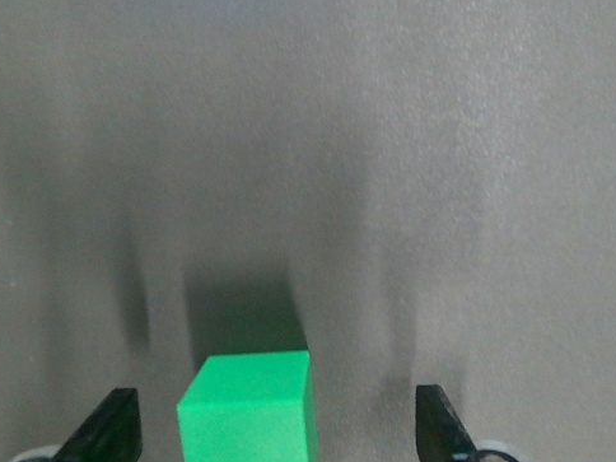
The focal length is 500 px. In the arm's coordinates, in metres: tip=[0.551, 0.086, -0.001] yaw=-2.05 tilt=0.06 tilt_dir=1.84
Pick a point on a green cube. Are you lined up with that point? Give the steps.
Green cube: pixel (248, 432)
Going straight down, the gripper lands at: (279, 421)
Error right in the image ≈ -0.005 m
Error up in the image ≈ 0.012 m (as if seen from straight overhead; perspective puts the point's pixel below the landing spot)
Image right, in the arm's axes = (cos(yaw), sin(yaw)) = (cos(-2.05), sin(-2.05)) = (-0.461, -0.887)
Image up, in the arm's axes = (-sin(yaw), cos(yaw)) = (0.887, -0.461)
Move = error right · image right + error up · image up = -0.005 · (-0.461, -0.887) + 0.012 · (0.887, -0.461) = (0.013, -0.001) m
Goal = tip + move = (0.551, 0.086) + (0.013, -0.001) = (0.564, 0.085) m
Distance to move = √(0.013² + (-0.001)²) = 0.013 m
Lined up (within 0.02 m)? 0.013 < 0.02, so yes
